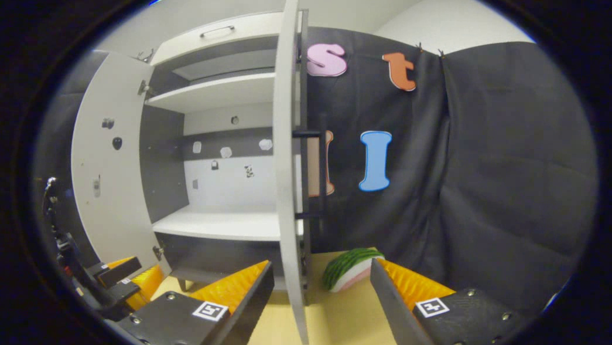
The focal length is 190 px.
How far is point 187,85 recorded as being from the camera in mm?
635

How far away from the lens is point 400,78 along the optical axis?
27.54 inches

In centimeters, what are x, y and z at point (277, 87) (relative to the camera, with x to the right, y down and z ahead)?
(-2.7, -8.9, 15.4)

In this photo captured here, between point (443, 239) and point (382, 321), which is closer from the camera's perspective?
point (382, 321)

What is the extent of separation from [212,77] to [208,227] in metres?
0.696

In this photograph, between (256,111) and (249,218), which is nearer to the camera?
(249,218)

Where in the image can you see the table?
(348, 334)

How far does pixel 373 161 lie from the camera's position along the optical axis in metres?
0.767

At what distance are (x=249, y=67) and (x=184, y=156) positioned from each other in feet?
1.661

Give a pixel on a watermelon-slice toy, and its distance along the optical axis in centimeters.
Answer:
(351, 267), 53.3 centimeters

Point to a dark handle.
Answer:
(323,174)

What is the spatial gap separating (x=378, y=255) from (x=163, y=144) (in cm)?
92.8

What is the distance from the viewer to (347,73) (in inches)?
27.80

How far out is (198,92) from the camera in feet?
1.551

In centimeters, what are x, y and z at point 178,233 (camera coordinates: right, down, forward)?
(-38.1, 19.2, 42.8)

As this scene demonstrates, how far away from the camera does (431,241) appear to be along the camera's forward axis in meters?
0.793

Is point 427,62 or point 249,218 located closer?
point 249,218

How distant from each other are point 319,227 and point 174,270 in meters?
0.689

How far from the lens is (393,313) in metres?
0.069

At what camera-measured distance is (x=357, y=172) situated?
0.776m
